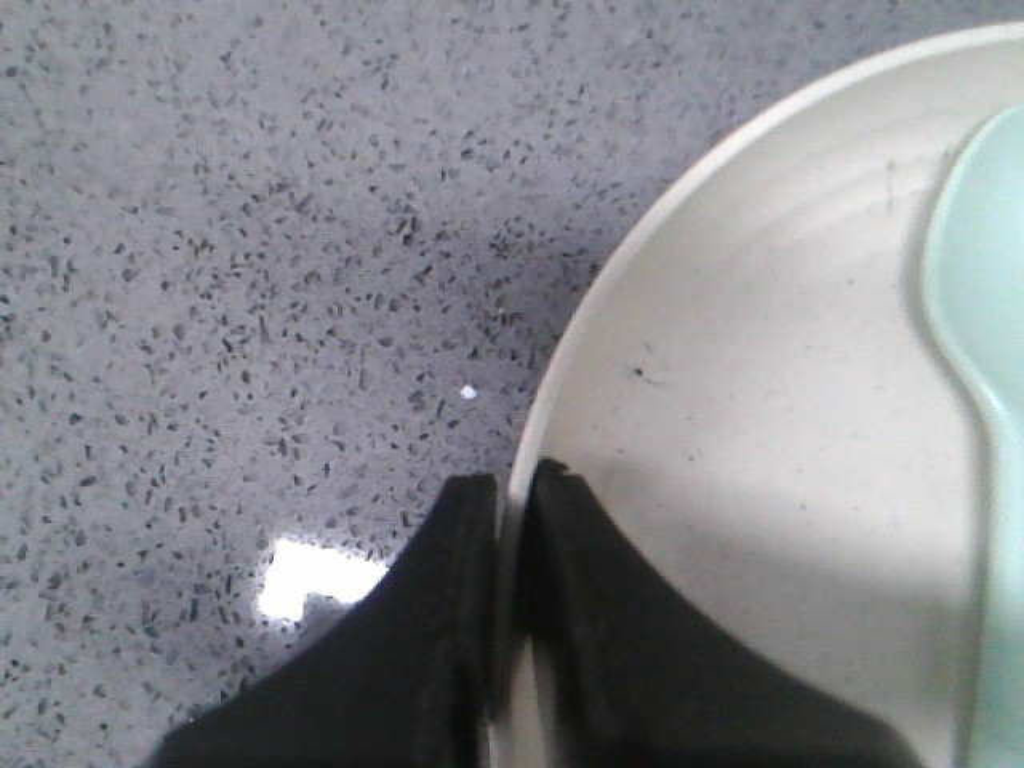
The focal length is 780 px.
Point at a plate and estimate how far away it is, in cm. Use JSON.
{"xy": [752, 396], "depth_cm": 15.0}
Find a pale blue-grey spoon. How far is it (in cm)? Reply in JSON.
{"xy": [976, 236], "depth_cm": 14.6}
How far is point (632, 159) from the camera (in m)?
0.162
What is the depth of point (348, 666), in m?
0.069
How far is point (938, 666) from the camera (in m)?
0.146
